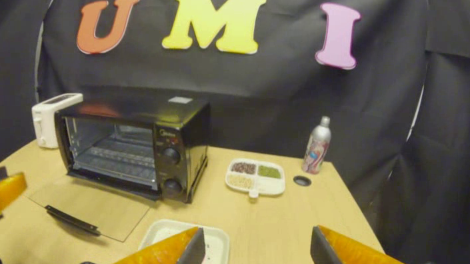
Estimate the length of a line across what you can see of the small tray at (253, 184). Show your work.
Physical size ≈ 16.3 cm
Opposite edges: (226, 174), (285, 184)
Size in pixels = √((285 - 226)² + (184 - 174)²) = 60 px
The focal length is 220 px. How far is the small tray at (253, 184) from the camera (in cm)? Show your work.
Depth = focal length × physical size / size in pixels = 220 × 16.3 / 60 = 59.8 cm
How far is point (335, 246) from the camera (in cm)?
11.1
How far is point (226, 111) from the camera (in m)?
0.777
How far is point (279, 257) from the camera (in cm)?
34.1
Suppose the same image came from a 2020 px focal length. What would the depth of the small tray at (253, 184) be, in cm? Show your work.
Depth = focal length × physical size / size in pixels = 2020 × 16.3 / 60 = 548.8 cm
